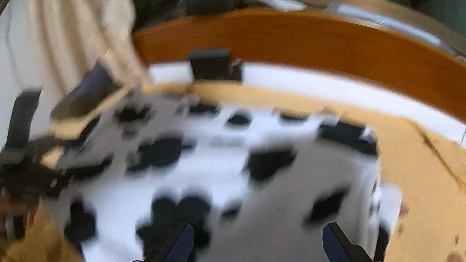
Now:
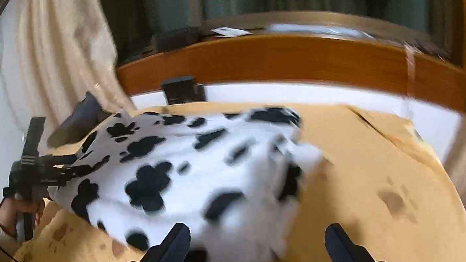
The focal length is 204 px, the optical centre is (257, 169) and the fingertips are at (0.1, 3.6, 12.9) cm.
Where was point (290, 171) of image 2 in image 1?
[380, 228]
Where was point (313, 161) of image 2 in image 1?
[396, 210]
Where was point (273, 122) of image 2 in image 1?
[356, 151]
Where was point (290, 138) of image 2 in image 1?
[379, 178]
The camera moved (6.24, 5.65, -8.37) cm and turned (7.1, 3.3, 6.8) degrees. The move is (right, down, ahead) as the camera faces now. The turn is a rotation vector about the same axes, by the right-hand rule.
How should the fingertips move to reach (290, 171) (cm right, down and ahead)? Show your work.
In image 1: (380, 228)
Lens distortion: too large to triangulate
Depth by eye ≈ 22.5 cm
Right of the camera = (x - centre x) * depth / focal length = (290 - 257) * 22.5 / 204 = 3.6 cm
Down from the camera = (y - centre y) * depth / focal length = (171 - 169) * 22.5 / 204 = 0.2 cm
From the fingertips = (right, down, depth) - fingertips = (3.6, 0.2, 22.5) - (0.1, 3.6, 12.9) = (3.5, -3.4, 9.6) cm
Between the fingers? no
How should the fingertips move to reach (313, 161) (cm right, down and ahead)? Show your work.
In image 1: (396, 210)
Lens distortion: too large to triangulate
Depth by eye ≈ 25.7 cm
Right of the camera ≈ 7.3 cm
Down from the camera ≈ -1.1 cm
From the fingertips = (right, down, depth) - fingertips = (7.3, -1.1, 25.7) - (0.1, 3.6, 12.9) = (7.2, -4.7, 12.8) cm
Between the fingers? no
